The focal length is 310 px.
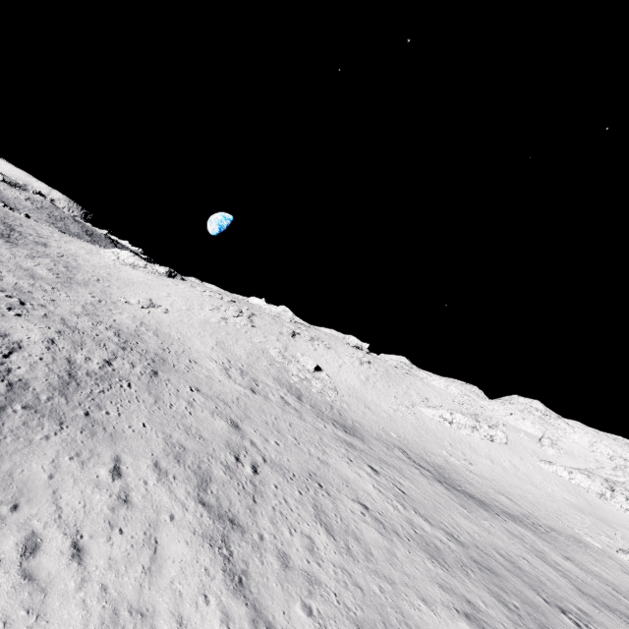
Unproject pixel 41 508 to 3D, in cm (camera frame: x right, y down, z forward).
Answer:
(-758, 540, 874)

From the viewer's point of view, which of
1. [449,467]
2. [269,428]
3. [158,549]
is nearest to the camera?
[158,549]

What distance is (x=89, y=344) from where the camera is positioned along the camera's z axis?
2019 cm

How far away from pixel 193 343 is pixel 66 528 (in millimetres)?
25303

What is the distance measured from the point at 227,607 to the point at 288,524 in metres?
4.43

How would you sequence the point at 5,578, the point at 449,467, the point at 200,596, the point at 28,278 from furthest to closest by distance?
1. the point at 449,467
2. the point at 28,278
3. the point at 200,596
4. the point at 5,578

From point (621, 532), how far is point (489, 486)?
550 inches

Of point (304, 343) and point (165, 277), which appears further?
point (165, 277)

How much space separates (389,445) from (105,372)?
81.7ft

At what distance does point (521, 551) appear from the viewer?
762 inches

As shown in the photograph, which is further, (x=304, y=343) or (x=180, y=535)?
(x=304, y=343)

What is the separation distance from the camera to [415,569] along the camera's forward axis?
13.2 metres

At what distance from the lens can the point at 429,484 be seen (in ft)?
80.8

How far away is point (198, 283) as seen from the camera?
206 feet

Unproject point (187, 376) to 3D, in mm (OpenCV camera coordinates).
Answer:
(-9200, 4511, 22734)

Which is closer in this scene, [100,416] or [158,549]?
[158,549]

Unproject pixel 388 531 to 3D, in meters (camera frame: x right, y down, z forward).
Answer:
(3.56, 10.41, 15.10)

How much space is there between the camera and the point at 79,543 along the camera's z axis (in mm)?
8336

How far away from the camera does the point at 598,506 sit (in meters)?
35.4

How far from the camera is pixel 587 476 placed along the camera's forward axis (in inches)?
1544

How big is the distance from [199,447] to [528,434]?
2102 inches

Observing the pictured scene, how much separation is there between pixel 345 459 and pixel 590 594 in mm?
15146

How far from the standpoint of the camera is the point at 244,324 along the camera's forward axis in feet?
145
